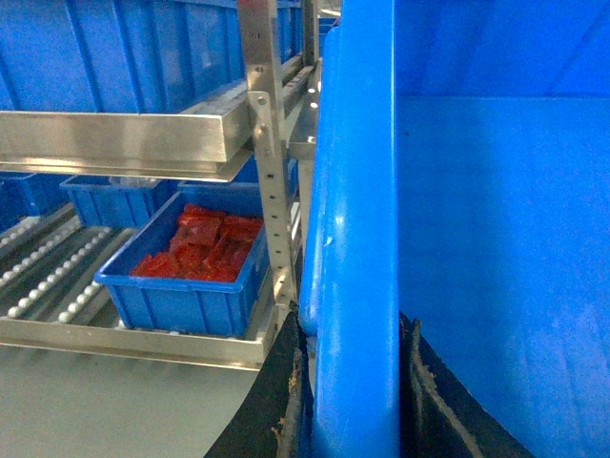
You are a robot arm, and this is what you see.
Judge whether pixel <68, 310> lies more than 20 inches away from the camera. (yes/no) Yes.
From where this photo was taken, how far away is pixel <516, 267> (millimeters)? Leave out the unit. 240
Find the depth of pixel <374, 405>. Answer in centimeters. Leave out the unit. 7
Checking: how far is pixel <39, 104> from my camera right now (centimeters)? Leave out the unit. 56
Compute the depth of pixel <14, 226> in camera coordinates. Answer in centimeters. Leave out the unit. 128
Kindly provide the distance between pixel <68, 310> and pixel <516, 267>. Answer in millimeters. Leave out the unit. 1050
